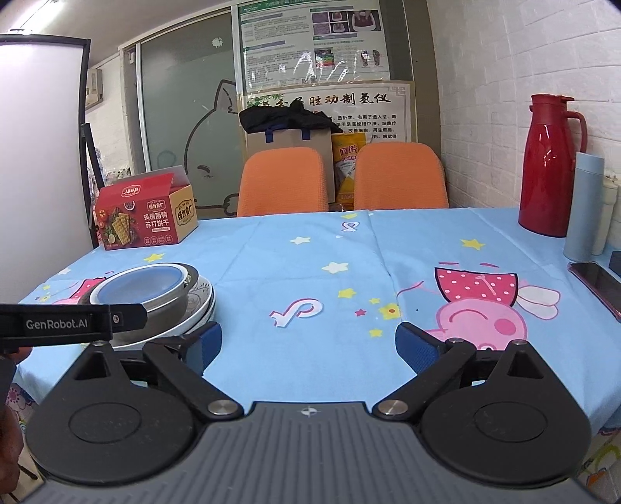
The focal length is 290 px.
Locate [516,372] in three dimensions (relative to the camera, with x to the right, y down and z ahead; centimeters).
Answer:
(6.7, 3.9, 7.0)

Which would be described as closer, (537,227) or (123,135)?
(537,227)

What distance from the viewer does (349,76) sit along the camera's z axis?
1.318m

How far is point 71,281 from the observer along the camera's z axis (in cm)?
43.6

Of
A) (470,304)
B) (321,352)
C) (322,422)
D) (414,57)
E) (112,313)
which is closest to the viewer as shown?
(322,422)

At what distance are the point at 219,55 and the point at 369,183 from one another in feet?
3.956

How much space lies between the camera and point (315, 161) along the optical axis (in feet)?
3.478

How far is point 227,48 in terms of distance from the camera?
1.329m

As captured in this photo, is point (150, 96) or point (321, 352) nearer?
point (321, 352)

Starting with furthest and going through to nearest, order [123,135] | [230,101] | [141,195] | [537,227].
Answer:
[123,135], [230,101], [141,195], [537,227]

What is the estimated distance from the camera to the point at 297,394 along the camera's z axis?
0.214 metres

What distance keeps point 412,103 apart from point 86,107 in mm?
2260

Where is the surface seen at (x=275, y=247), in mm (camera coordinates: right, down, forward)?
(-62, -10, 516)

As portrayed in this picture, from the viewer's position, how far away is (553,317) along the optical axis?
240mm

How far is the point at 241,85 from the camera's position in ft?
4.593

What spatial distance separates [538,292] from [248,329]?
1.204ft

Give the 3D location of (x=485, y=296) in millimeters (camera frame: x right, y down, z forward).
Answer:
(213, 54, 305)

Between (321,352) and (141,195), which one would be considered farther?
(141,195)

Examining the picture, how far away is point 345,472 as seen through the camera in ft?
0.126

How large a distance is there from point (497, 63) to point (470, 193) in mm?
565

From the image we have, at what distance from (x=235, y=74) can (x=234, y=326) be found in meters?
1.559

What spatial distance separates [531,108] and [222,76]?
1.565 meters

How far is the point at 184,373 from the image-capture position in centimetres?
6.6
